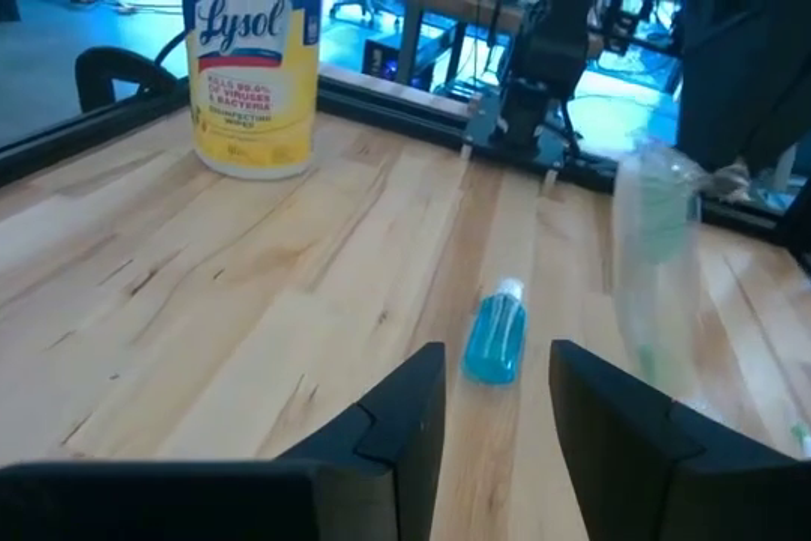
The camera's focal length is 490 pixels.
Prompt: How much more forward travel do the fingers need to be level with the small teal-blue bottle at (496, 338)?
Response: Roughly 19.2 cm

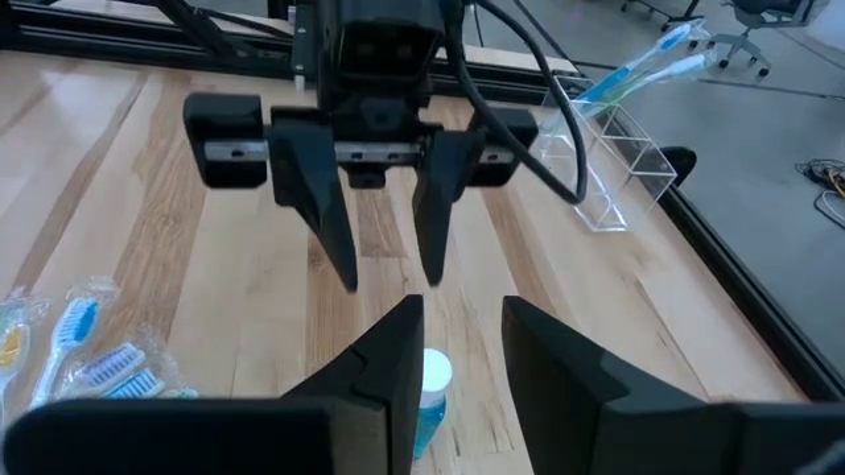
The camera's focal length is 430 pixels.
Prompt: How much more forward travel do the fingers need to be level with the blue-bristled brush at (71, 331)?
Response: Roughly 11.0 cm

